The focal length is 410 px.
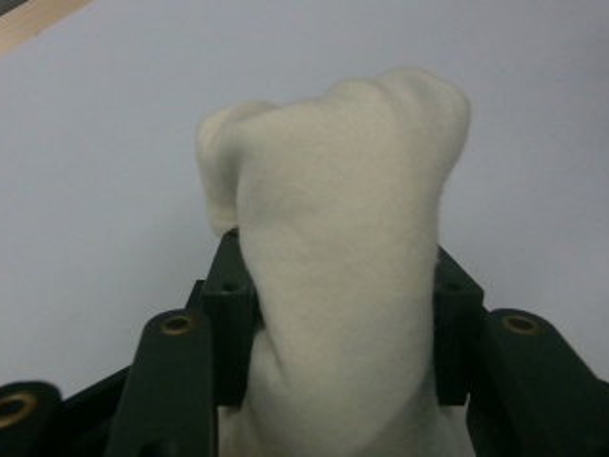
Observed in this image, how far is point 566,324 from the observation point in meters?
0.16

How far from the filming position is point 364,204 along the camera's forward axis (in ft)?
0.24

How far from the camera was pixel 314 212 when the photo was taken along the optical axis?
0.07 metres

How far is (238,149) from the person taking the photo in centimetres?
8.1

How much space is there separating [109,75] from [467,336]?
0.27m

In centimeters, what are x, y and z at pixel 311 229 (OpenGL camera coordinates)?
(0.1, 0.0, -7.6)

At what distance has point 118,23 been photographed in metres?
0.29

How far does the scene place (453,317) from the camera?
0.08m

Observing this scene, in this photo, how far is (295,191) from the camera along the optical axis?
0.248ft

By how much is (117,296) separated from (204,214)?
5.5 centimetres

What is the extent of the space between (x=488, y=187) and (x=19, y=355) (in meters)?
0.22

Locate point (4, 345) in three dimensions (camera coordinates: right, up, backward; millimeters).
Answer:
(-135, -53, -179)

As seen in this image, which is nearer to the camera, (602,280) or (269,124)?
(269,124)

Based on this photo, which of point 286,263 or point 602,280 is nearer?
point 286,263

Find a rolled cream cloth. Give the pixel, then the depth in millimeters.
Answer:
(341, 248), 75 millimeters

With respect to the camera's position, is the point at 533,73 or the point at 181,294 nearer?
the point at 181,294

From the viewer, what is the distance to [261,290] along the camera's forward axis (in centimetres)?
8.0

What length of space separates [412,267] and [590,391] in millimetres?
31
